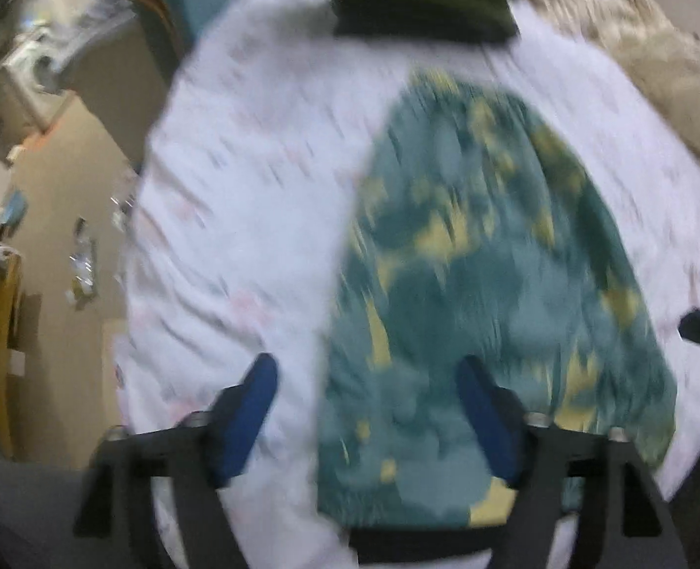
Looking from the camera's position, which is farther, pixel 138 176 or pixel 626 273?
pixel 138 176

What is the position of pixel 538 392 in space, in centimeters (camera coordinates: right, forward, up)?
(12.4, 16.3, -7.3)

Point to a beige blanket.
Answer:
(680,82)

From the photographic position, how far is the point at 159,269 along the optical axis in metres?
0.19

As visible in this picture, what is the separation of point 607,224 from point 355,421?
0.856 ft

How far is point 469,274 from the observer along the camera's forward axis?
0.19m

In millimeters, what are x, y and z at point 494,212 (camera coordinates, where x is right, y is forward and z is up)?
(113, 213, 56)

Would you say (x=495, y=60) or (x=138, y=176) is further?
(x=138, y=176)

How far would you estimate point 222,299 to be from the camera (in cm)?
19.4

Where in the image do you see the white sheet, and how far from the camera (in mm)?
(247, 200), 229 mm

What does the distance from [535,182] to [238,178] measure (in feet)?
0.86

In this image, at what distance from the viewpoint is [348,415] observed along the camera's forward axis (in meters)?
0.17

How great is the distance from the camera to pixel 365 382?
0.17 meters

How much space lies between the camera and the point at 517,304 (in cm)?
17.9

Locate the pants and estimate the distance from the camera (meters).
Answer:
(488, 279), 0.187 meters

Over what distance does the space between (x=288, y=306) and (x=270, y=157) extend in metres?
0.14

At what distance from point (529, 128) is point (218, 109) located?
0.34 meters

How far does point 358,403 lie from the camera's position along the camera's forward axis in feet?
0.55

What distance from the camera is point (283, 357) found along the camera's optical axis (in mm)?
184

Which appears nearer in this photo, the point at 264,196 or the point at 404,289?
the point at 404,289
